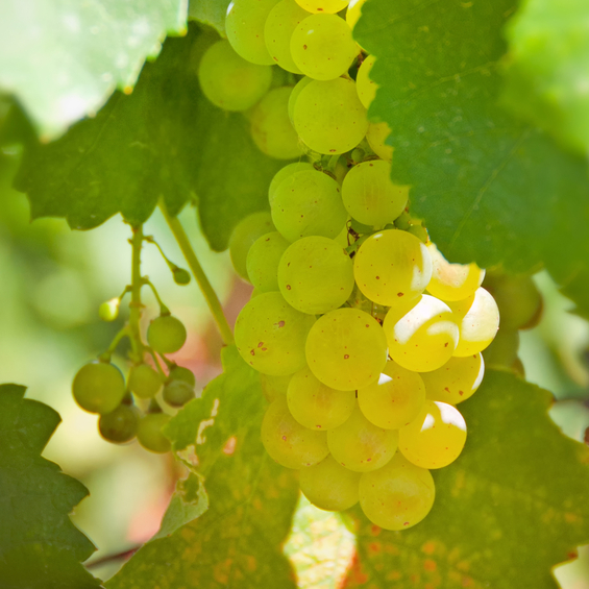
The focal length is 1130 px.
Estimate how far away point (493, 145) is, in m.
0.175
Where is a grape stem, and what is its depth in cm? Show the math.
Position in the image: (198, 274)
Edges: (162, 200), (231, 344)
Apparent size = sqrt((231 - 162)^2 + (344 - 200)^2) = 160 px
Real size: about 3.4 cm
Distance = focal length * real size / apparent size = 1130 * 3.4 / 160 = 24.0 cm
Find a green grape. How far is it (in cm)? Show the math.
Position in the image: (315, 274)
Edges: (295, 240), (336, 308)
Apparent size = sqrt((336 - 295)^2 + (308 - 240)^2) = 79 px
Real size: about 1.4 cm
Distance = focal length * real size / apparent size = 1130 * 1.4 / 79 = 20.0 cm
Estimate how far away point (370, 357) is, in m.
0.195
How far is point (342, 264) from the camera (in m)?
0.199
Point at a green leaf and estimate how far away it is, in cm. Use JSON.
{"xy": [210, 572], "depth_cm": 22.2}
